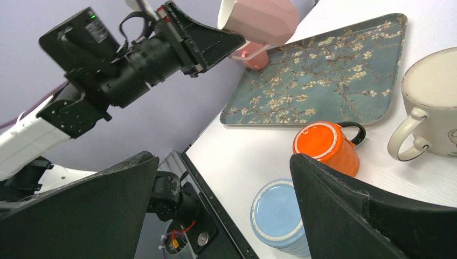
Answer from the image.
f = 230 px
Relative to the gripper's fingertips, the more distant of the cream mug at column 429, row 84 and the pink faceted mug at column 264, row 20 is the cream mug.
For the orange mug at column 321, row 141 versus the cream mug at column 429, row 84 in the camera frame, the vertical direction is down.
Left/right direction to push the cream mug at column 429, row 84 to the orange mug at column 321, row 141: left.
